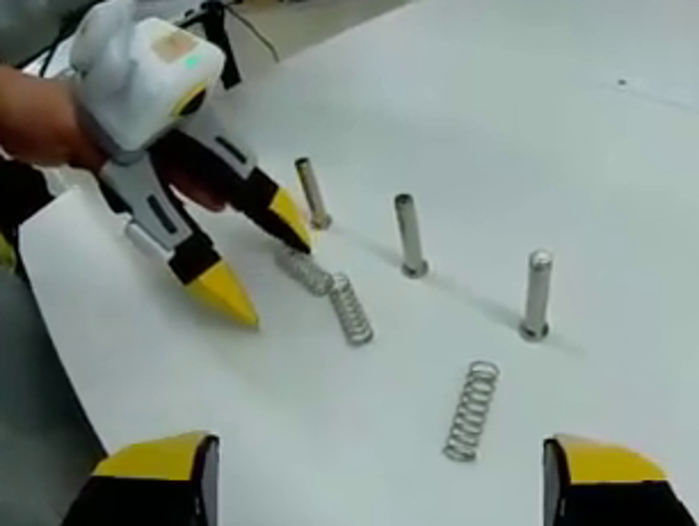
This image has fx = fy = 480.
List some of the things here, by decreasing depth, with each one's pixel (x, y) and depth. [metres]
- metal spring: [295, 264]; 0.341 m
- metal bolt: [414, 264]; 0.311 m
- metal spring: [343, 300]; 0.300 m
- metal bolt: [533, 325]; 0.254 m
- metal spring: [476, 399]; 0.232 m

